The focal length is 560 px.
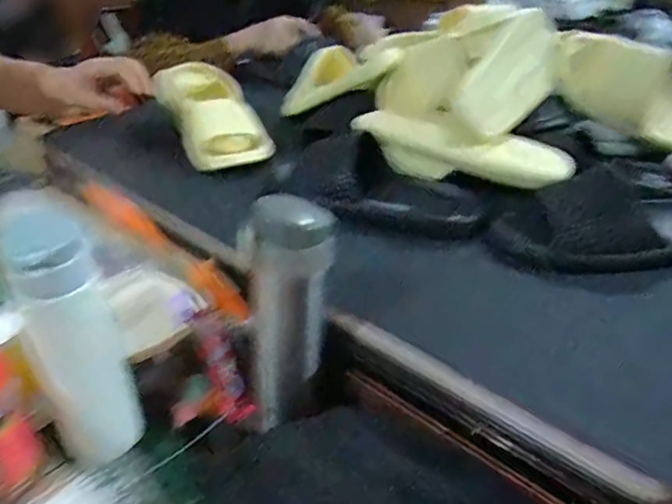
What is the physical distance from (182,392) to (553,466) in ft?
1.16

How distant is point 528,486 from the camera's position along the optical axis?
421 mm

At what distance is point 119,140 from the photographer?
0.84 meters

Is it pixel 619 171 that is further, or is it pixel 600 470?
pixel 619 171

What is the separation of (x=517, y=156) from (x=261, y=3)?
3.203ft

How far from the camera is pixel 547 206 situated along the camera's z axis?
0.61m

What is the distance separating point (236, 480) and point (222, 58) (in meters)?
0.89

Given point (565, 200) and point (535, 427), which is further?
point (565, 200)

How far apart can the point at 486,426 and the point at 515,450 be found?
0.03 metres

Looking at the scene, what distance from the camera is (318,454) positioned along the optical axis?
492 mm

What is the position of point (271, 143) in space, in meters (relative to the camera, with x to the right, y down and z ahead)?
(-0.094, -0.158, 0.813)

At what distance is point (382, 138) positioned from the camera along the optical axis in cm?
69.4

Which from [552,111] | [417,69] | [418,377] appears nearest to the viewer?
[418,377]

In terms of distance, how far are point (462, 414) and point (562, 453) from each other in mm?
78

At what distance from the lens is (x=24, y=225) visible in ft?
2.73

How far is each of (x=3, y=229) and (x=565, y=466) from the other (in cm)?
82.0

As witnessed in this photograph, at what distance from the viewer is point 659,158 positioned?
684 mm

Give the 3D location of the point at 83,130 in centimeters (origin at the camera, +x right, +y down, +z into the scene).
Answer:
(-38.1, -18.4, 84.5)

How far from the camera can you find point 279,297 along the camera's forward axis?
46.3 centimetres

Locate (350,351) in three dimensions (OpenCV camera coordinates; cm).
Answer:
(1.4, 9.2, 51.6)

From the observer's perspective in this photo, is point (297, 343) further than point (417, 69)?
No

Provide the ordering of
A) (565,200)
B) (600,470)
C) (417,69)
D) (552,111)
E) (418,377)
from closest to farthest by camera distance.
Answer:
(600,470)
(418,377)
(565,200)
(552,111)
(417,69)

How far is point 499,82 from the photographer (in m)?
0.71
